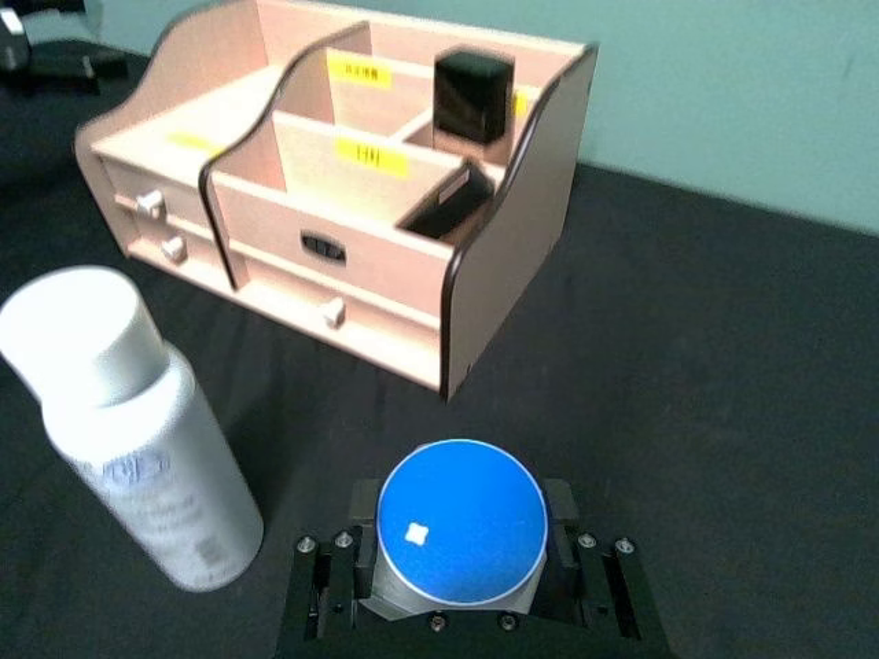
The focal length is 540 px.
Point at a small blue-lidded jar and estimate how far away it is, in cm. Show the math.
Position in the image: (460, 527)
Edges: (375, 520), (547, 549)
Span in pixels = √((547 − 375)² + (549 − 520)²) = 174 px
Physical span ≈ 4.7 cm
Depth = focal length × physical span / span in pixels = 540 × 4.7 / 174 = 14.6 cm
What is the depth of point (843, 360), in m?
0.328
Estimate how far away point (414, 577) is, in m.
0.139
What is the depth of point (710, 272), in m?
0.390
